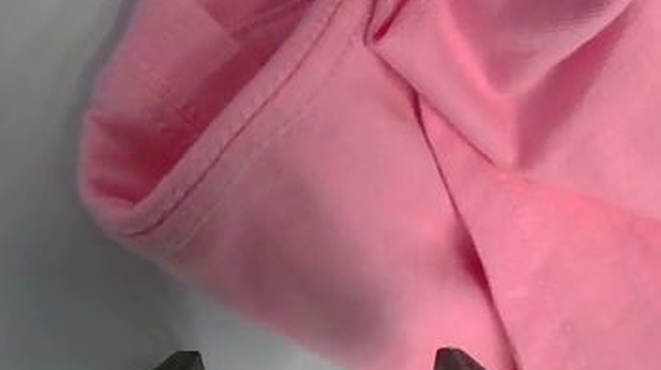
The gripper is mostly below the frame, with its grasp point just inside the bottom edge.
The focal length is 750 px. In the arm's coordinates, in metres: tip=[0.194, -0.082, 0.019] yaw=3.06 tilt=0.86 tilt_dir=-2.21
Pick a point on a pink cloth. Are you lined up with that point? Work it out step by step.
Pink cloth: pixel (536, 105)
Spot straight below the gripper: (266, 343)
Offset right in the picture ≈ 0.053 m
Offset up in the picture ≈ 0.051 m
Picture right, in the arm's axes = (cos(yaw), sin(yaw)) = (cos(3.06), sin(3.06)) = (-0.997, 0.082)
Picture up, in the arm's axes = (-sin(yaw), cos(yaw)) = (-0.082, -0.997)
Move = offset right · picture right + offset up · picture up = 0.053 · (-0.997, 0.082) + 0.051 · (-0.082, -0.997) = (-0.057, -0.047) m
New position = tip + move = (0.194, -0.082) + (-0.057, -0.047) = (0.137, -0.129) m
Length of the move = √((-0.057)² + (-0.047)²) = 0.074 m
Lined up (within 0.02 m)? 0.074 ≥ 0.02, so no
